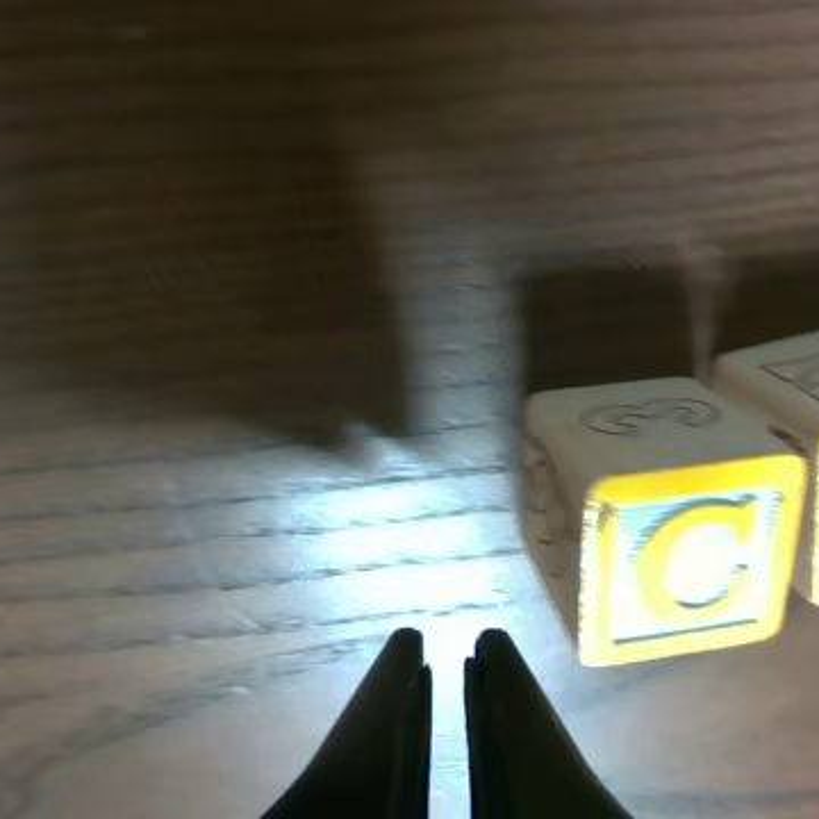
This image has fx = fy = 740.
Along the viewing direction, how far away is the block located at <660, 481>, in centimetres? It's 9.5 centimetres away.
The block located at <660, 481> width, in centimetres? 4.2 centimetres or so.
